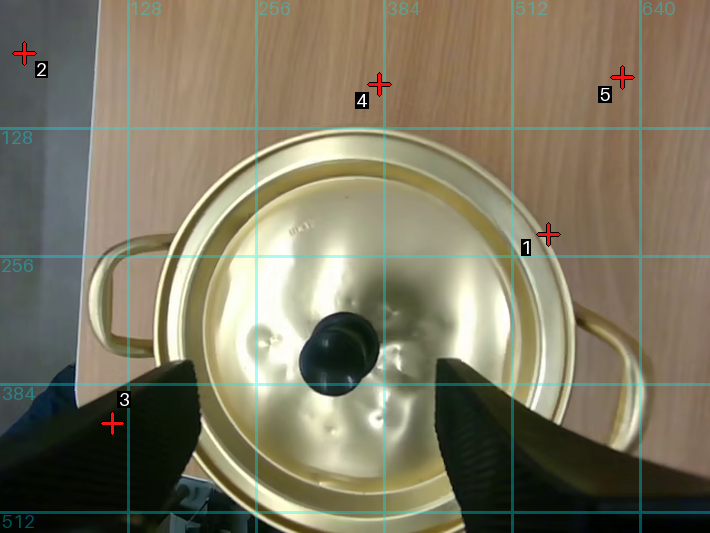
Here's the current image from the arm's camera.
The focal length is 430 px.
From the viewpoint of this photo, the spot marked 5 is 8.8in away.
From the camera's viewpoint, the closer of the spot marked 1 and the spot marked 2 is the spot marked 1.
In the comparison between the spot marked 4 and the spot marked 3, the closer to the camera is the spot marked 3.
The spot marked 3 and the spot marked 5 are 10.4in apart.
